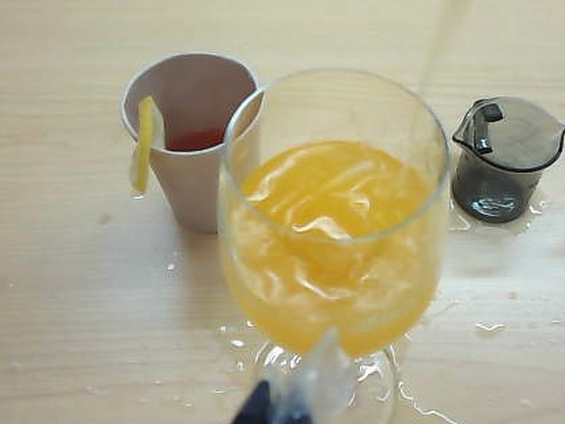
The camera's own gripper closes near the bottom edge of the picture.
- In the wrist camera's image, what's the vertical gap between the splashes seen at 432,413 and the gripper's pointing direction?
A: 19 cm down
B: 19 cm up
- A
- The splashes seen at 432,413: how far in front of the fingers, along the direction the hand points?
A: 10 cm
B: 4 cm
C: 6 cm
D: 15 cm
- D
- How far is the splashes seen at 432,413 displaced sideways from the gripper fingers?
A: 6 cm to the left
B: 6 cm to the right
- B
